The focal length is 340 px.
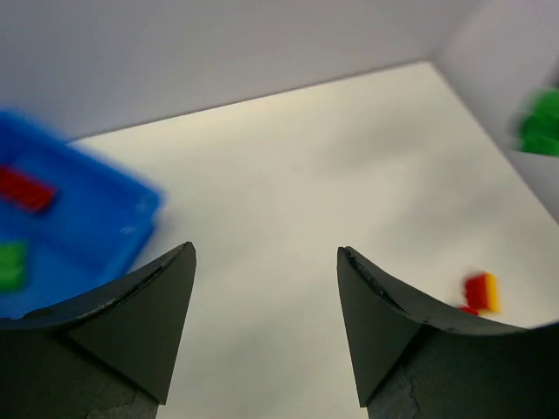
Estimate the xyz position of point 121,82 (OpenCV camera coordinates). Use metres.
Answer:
(-0.190, -0.157, 0.413)

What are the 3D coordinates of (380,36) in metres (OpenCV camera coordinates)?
(0.191, -0.328, 0.633)

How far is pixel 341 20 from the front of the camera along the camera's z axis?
53.2 centimetres

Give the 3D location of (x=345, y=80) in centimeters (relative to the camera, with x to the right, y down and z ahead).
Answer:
(13.8, -26.9, 69.8)

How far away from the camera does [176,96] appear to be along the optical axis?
1.587ft

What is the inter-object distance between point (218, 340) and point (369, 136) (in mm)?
457

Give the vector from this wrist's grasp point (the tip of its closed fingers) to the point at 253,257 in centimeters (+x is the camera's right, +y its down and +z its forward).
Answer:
(-2.7, 4.5, 31.7)

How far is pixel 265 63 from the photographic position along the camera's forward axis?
20.61 inches

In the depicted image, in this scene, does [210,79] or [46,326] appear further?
[210,79]

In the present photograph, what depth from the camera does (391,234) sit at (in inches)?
22.34

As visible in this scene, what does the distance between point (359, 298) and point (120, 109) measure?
443 mm

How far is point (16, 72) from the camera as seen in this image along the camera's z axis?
33.4cm

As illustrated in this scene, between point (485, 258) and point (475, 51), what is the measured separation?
0.493 m

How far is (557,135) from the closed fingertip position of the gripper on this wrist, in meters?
0.226

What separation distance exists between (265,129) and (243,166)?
0.089 m

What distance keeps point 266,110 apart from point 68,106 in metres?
0.301

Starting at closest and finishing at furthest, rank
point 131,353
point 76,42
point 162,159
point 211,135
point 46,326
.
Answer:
point 46,326 < point 131,353 < point 76,42 < point 162,159 < point 211,135

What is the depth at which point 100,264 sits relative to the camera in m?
0.393

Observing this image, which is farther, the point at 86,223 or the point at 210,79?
the point at 210,79

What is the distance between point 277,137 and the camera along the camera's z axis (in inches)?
22.53

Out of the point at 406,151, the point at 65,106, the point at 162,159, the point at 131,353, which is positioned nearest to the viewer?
the point at 131,353

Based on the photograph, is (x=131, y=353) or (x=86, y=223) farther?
(x=86, y=223)

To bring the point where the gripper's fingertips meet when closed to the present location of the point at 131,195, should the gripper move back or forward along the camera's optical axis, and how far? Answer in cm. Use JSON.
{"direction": "forward", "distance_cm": 23.5}

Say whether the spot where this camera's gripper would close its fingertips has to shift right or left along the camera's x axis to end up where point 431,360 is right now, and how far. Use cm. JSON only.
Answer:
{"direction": "right", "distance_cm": 3.2}

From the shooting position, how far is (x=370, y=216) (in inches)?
22.35

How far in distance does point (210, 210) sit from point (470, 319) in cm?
42.4

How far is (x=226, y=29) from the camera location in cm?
42.8
